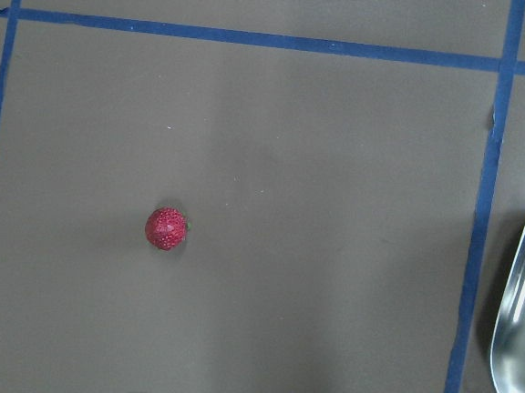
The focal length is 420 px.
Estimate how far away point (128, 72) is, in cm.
34.6
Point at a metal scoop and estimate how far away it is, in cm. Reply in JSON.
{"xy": [510, 351], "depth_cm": 27.8}
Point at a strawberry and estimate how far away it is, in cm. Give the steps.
Location: (166, 228)
Endpoints: (151, 243), (181, 213)
Apparent size = √((181 − 151)² + (243 − 213)²) = 42 px
Real size ≈ 3.1 cm
Depth = focal length × real size ÷ apparent size = 420 × 3.1 ÷ 42 = 31.0 cm
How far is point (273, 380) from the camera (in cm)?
32.0
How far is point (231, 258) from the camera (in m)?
0.328
